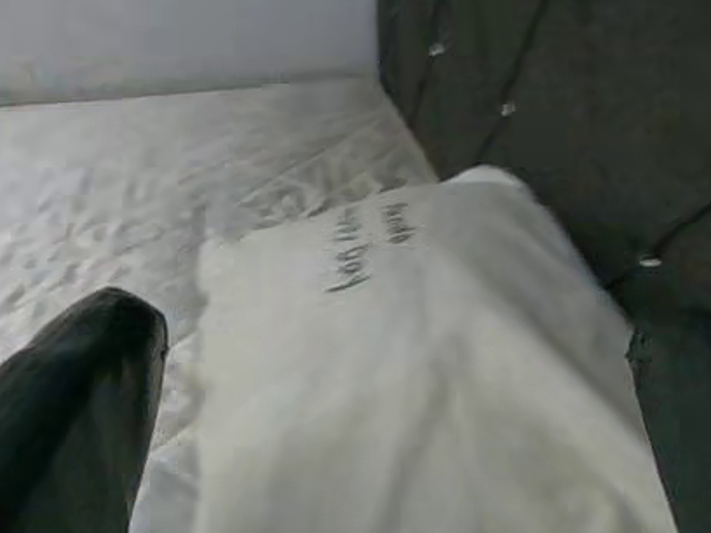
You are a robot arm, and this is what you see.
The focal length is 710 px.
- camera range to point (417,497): 35 centimeters
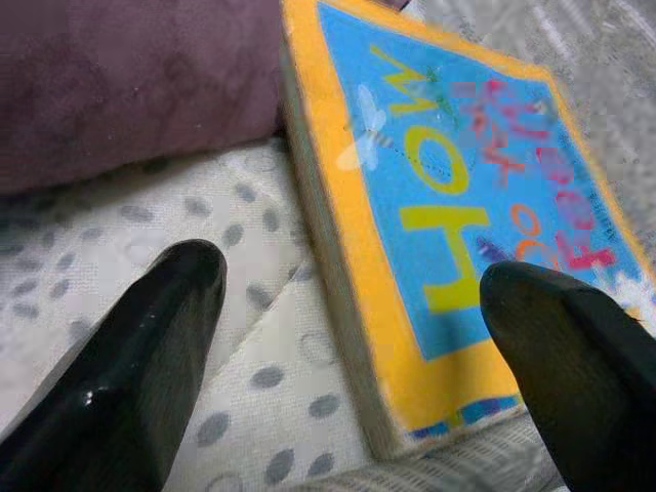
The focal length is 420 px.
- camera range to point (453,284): 13 centimeters
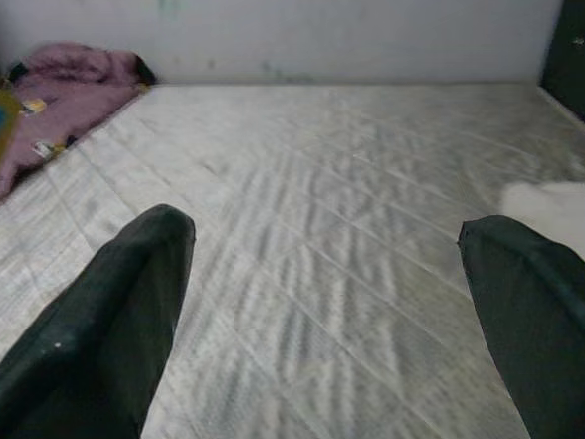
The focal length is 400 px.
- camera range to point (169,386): 48 centimeters
